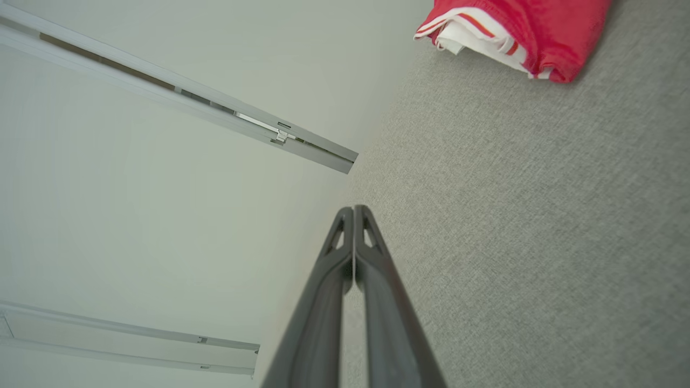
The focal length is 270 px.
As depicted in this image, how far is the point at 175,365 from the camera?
3.511 feet

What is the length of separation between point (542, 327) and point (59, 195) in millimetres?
1103

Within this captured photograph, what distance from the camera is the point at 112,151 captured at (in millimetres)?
697

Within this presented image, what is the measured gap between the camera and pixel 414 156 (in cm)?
27.8

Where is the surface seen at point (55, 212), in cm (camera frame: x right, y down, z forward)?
(-85.7, 5.7, 75.7)

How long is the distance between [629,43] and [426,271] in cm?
18.8

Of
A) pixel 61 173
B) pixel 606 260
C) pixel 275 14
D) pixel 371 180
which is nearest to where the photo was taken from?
pixel 606 260

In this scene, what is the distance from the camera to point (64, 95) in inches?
24.01

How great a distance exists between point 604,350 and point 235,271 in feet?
3.385

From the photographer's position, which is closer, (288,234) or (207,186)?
(207,186)

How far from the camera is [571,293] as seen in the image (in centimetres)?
12.8

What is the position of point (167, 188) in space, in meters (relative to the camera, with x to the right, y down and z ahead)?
(-0.515, -0.012, 0.775)

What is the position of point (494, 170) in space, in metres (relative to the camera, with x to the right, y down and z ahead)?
(0.108, -0.016, 0.186)

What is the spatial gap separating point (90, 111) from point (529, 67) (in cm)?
89.4

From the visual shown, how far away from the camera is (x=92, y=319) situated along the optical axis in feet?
3.329

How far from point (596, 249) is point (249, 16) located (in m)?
0.706

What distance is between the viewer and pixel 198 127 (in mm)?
696

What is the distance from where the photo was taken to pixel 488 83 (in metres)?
0.219

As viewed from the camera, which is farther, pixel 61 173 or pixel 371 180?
pixel 61 173

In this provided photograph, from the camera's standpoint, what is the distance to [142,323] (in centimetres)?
105.5

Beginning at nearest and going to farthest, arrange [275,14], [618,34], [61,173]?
[618,34] → [275,14] → [61,173]

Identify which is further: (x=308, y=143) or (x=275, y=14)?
(x=308, y=143)

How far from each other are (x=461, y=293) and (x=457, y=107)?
0.164 m
